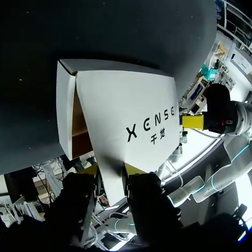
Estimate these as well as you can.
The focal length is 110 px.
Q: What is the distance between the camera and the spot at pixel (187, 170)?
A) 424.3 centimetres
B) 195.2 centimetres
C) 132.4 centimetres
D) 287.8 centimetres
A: A
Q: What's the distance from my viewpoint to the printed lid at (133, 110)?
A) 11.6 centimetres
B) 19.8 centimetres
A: A
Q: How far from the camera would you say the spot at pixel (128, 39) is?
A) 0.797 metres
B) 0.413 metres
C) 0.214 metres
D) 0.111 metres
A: D
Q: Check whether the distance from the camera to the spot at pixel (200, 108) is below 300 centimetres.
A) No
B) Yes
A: A
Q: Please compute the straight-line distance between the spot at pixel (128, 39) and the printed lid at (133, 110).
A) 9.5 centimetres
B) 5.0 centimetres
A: A
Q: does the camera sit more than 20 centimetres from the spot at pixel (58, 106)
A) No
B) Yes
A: A
